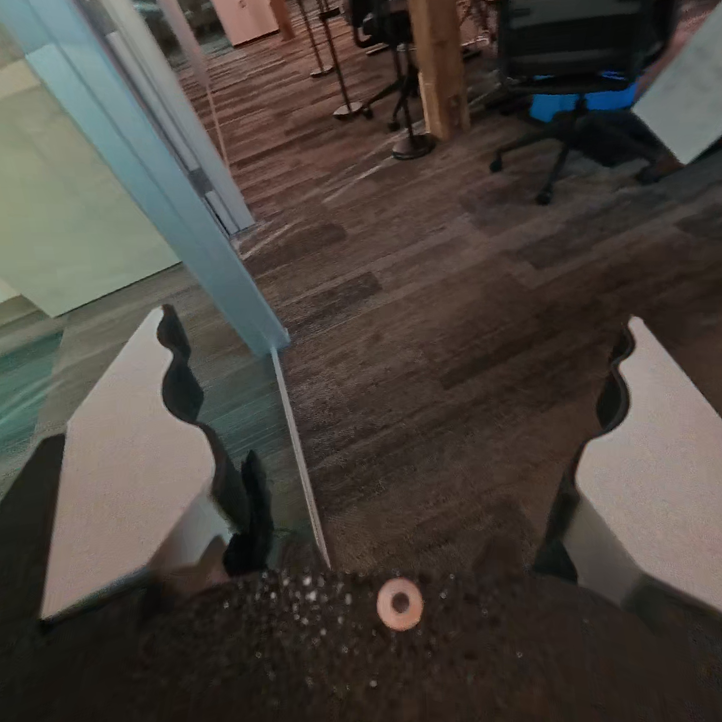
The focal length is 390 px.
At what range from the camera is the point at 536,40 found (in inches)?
48.15

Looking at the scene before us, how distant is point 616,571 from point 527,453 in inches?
38.86

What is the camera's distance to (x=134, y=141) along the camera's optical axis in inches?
35.26

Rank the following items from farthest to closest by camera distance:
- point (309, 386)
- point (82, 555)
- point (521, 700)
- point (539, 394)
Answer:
1. point (309, 386)
2. point (539, 394)
3. point (82, 555)
4. point (521, 700)

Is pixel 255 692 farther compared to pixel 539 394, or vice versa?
pixel 539 394

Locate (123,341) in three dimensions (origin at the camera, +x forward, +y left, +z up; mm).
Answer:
(1759, 989, 97)

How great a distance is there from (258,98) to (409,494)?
4146 mm

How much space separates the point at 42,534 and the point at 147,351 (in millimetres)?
49

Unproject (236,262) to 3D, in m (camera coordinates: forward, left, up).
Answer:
(1.174, 0.358, 0.300)

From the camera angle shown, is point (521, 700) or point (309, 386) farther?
point (309, 386)

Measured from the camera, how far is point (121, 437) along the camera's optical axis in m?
0.083

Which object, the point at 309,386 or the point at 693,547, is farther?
the point at 309,386

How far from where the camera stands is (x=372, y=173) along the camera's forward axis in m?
2.106

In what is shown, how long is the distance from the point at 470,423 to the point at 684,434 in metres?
1.009

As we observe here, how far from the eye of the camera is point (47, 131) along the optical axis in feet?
5.033

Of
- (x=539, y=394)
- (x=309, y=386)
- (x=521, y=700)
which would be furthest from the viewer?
(x=309, y=386)

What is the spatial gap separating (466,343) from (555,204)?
80.3 cm

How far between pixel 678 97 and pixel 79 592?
6.035 feet

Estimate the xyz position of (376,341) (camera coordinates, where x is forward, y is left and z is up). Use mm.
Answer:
(1329, -66, 74)

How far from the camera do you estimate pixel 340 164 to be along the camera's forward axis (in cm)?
228.4

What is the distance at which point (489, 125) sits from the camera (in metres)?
2.087

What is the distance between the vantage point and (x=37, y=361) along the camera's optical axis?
1845 millimetres

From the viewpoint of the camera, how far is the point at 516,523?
34.21 inches
